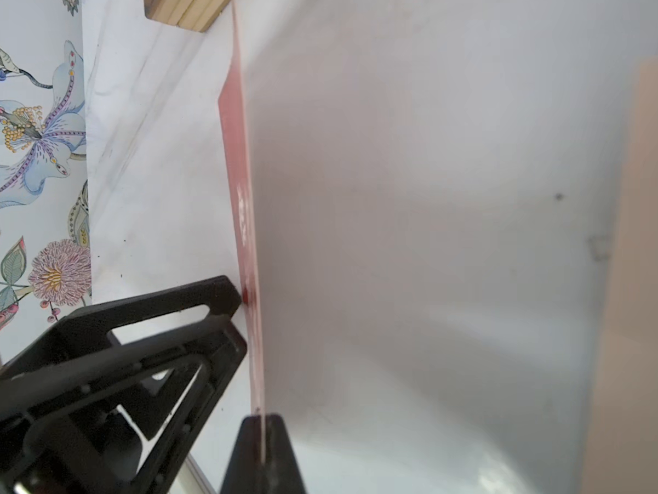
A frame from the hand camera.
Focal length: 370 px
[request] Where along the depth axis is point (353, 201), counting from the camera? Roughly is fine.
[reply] 5 in
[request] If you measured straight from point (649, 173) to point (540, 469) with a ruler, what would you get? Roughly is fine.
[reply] 2 in
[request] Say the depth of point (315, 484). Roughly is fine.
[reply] 5 in
